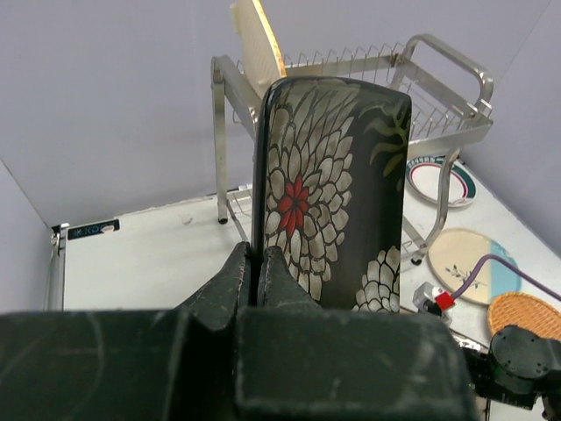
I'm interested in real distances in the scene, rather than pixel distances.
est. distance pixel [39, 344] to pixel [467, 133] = 0.589 m
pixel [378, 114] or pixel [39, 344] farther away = Pixel [378, 114]
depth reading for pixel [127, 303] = 0.677 m
